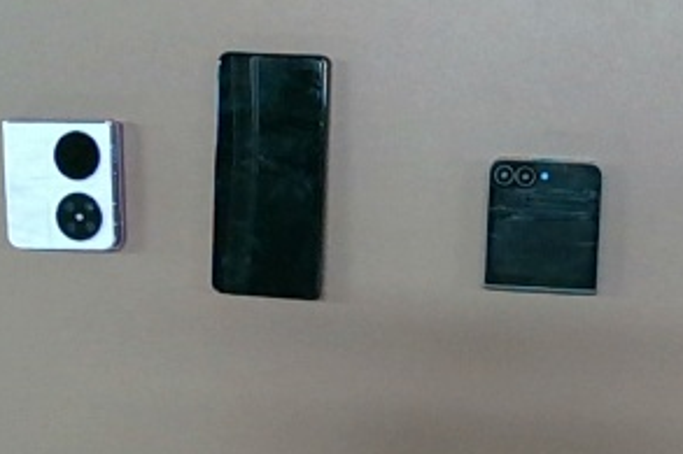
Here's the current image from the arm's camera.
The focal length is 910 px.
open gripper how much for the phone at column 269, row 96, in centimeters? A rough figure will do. 7cm.
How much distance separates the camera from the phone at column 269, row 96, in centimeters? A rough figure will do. 57cm.
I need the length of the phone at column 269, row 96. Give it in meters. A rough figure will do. 0.16m.
